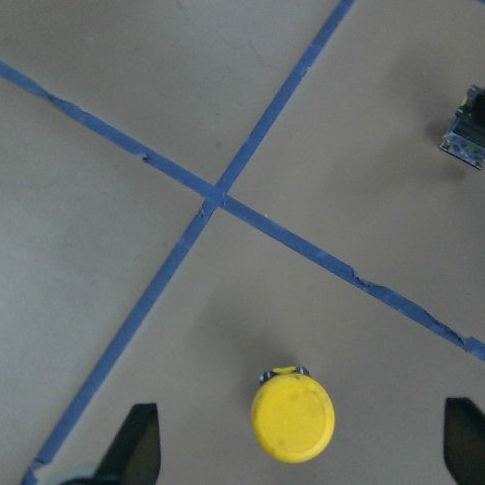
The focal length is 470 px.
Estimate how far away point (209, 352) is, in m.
0.296
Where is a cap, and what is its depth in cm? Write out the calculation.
Position in the image: (292, 413)
Endpoints: (293, 374), (293, 462)
Span in pixels = 462 - 374 = 88 px
Actual span: about 3.8 cm
Distance from the camera = focal length * actual span / span in pixels = 470 * 3.8 / 88 = 20.3 cm
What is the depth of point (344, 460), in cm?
28.0
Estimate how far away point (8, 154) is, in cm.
33.2
